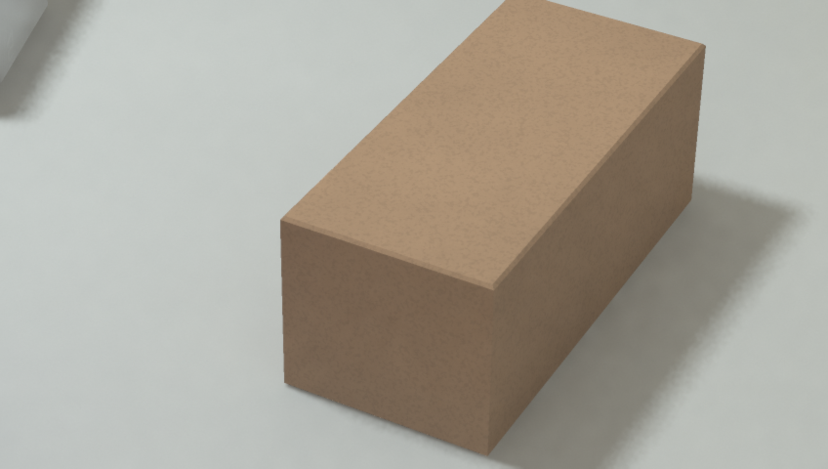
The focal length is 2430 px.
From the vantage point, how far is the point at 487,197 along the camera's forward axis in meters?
0.550

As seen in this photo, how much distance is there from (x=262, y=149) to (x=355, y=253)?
4.76 inches

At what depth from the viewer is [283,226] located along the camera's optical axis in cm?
54.4

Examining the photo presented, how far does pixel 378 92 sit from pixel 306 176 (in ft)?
0.150

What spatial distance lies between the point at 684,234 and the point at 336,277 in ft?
0.385

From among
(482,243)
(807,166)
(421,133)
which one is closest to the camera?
(482,243)

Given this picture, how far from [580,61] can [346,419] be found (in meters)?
0.109

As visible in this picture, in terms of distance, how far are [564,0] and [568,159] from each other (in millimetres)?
164

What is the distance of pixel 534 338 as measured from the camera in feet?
1.822

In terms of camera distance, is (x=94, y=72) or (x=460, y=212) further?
(x=94, y=72)

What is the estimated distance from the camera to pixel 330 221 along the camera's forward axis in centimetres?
54.2

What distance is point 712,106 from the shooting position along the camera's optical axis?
0.672 meters

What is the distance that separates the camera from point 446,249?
533 millimetres

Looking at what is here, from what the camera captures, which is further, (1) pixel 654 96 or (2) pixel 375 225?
(1) pixel 654 96

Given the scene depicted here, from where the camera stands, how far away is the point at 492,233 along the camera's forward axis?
539 mm

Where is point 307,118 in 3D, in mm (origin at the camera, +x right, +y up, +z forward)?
(-29, 32, 665)

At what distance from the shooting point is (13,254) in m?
0.612

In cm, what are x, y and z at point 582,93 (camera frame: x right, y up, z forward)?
(4.1, 3.4, 58.6)

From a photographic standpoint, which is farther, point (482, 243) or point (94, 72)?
point (94, 72)

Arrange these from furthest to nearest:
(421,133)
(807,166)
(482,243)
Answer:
(807,166) > (421,133) > (482,243)

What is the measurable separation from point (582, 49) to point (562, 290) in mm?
71

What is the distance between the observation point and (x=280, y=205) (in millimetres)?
631

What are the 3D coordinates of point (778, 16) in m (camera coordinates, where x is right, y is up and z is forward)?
(0.107, 0.064, 0.712)
